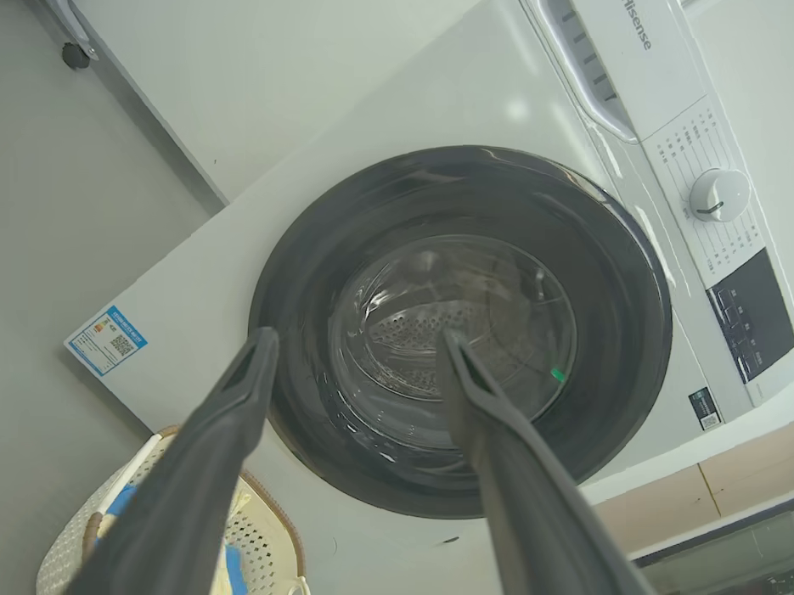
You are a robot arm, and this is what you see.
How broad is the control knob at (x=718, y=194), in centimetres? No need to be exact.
That'd be about 7 centimetres.
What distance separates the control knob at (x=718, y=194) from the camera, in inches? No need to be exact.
That's 17 inches.
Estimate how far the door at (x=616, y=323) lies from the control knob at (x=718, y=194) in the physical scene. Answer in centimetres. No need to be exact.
It's about 18 centimetres.
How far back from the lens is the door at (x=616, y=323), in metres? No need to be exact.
Close to 0.46 metres.
